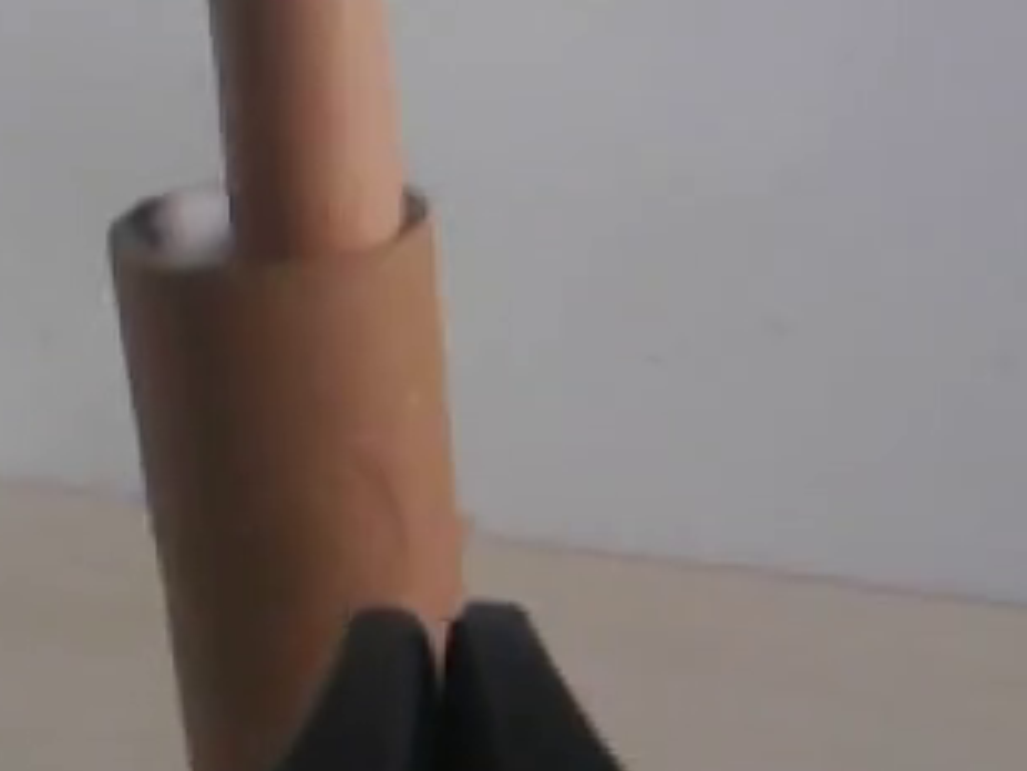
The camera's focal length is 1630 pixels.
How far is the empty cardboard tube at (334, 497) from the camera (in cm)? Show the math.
Real size ~ 4.5 cm
Endpoints: (155, 523), (455, 481)
Size in the image = sqrt((455 - 155)**2 + (523 - 481)**2) = 303 px
Depth = focal length * real size / size in the image = 1630 * 4.5 / 303 = 24.2 cm
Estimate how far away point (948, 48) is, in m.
0.553
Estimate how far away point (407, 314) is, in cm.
23.4
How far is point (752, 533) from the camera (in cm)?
64.4
